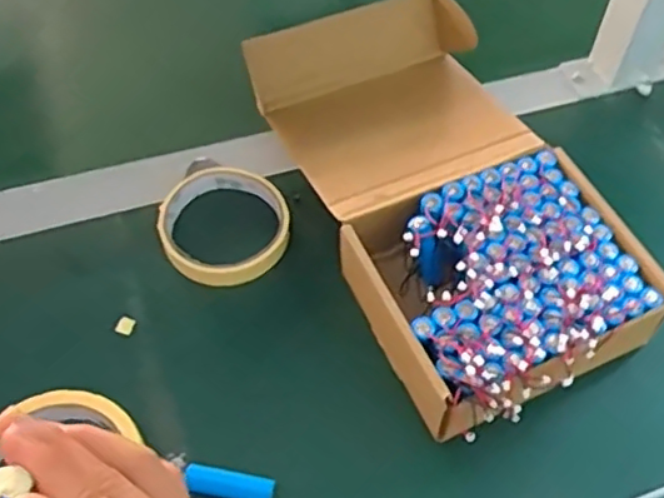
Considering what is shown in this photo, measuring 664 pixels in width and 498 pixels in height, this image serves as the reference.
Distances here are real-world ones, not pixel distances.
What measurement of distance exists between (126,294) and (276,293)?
3.79 inches

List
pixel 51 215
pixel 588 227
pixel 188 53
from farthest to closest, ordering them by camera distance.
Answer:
1. pixel 188 53
2. pixel 51 215
3. pixel 588 227

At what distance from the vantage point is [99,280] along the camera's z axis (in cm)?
49.7

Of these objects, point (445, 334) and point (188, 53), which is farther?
point (188, 53)

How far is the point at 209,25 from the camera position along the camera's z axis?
936 mm

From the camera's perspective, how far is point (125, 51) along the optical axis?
899mm

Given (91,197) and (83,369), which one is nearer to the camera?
(83,369)

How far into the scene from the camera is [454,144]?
51.1 centimetres

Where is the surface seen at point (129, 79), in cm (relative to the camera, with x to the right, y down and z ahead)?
(-24.8, -20.8, 92.9)

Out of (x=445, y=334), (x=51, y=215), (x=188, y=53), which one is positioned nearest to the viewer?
(x=445, y=334)

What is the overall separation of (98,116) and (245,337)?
1.827 ft

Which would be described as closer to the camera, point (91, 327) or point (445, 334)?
point (445, 334)

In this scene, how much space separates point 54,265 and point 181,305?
0.090 meters

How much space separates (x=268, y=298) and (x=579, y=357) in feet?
0.666

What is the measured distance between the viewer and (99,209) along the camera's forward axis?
0.529 meters

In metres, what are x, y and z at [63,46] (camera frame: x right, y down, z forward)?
(-0.299, -0.225, 0.847)

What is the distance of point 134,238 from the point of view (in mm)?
514

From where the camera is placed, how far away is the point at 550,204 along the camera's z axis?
47.0cm

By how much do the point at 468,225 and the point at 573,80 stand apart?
0.239 m

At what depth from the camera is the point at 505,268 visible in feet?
1.437

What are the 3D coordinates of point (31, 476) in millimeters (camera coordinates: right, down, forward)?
(-99, 75, 254)

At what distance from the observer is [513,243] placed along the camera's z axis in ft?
1.480

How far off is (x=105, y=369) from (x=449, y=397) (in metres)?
0.218
